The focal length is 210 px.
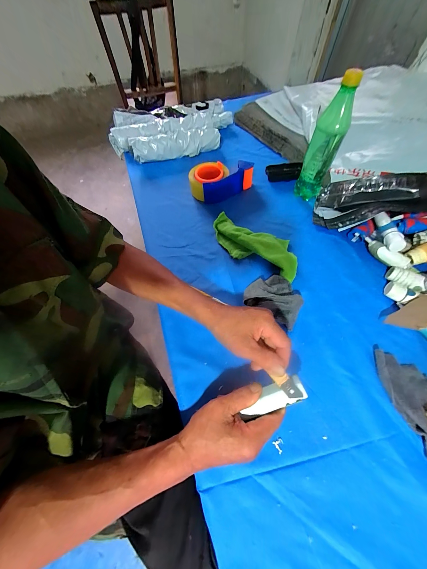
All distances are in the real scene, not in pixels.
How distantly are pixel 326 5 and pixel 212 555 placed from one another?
7.005 ft

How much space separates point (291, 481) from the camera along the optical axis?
0.277m

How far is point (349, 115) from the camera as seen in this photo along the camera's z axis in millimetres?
377

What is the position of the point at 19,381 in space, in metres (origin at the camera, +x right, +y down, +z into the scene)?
(-0.176, 0.088, 0.189)

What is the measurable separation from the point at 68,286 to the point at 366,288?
502mm

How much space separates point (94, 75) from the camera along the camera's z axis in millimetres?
1729

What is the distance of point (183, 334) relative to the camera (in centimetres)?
38.0

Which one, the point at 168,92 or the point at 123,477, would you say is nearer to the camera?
the point at 123,477

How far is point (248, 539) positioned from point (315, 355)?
0.834ft

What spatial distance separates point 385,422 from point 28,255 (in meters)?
0.507

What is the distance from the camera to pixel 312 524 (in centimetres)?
25.9

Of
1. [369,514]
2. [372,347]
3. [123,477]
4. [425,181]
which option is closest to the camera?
[123,477]

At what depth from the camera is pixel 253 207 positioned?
0.540 m

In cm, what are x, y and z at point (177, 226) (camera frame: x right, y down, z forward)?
(-8.8, -14.3, 51.2)

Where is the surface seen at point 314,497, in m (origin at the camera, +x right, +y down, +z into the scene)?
(0.131, 0.276, 0.270)

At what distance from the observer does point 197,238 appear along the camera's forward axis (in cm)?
48.8

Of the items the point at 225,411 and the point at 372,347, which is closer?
the point at 225,411

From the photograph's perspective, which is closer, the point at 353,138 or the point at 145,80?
the point at 353,138

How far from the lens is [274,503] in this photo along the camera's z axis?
0.882 ft

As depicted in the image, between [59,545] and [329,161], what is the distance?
706 mm

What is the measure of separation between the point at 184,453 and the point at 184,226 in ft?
1.427

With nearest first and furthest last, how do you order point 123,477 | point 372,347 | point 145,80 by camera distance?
point 123,477, point 372,347, point 145,80

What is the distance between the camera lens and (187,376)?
1.125 feet
